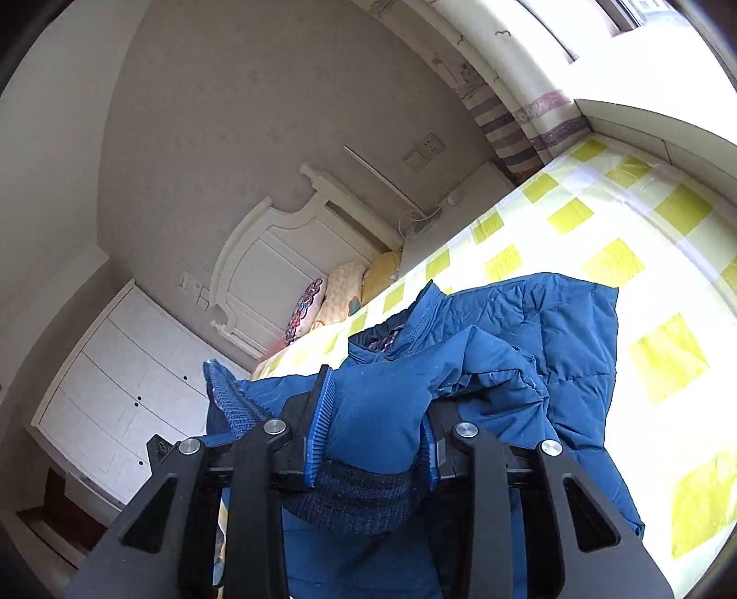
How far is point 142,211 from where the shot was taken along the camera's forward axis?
56.33 inches

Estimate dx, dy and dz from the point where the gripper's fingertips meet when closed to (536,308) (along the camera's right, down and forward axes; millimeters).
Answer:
(146, -32, 92)

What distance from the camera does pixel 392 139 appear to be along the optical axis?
3.357 ft

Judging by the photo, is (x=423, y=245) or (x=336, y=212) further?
(x=336, y=212)

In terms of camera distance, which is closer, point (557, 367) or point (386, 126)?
point (557, 367)

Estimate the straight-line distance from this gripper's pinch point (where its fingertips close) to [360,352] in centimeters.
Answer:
31.8

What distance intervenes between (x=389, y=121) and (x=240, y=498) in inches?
47.63

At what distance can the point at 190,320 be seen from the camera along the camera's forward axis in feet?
7.06

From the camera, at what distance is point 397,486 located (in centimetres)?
8.0

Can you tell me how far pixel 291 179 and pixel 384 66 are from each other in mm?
670

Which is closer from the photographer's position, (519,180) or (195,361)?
(519,180)

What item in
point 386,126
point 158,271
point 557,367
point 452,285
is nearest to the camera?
point 557,367

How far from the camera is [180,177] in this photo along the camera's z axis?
4.095 ft

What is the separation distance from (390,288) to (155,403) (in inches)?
89.73

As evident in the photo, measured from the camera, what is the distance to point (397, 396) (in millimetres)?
90

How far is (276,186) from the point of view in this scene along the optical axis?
1.24 m

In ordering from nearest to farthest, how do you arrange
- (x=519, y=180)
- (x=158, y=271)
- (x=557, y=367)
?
(x=557, y=367) → (x=519, y=180) → (x=158, y=271)

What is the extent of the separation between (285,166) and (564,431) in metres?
1.35

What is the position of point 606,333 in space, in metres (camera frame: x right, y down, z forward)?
(0.169, 0.021, 0.150)

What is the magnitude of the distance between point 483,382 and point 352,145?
3.907 feet

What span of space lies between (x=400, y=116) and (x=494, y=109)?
1.490 ft

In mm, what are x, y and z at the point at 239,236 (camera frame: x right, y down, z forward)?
(-716, -366, 1405)

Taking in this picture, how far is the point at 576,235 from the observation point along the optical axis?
0.836ft

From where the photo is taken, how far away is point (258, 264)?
1.52 metres

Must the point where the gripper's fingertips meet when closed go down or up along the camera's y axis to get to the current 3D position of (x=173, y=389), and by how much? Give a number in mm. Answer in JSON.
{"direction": "down", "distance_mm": 688}

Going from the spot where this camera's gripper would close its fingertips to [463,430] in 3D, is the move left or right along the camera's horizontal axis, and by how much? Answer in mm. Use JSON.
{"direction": "right", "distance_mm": 25}

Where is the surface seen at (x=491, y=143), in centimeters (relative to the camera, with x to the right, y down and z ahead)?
(37.8, -50.2, 72.7)
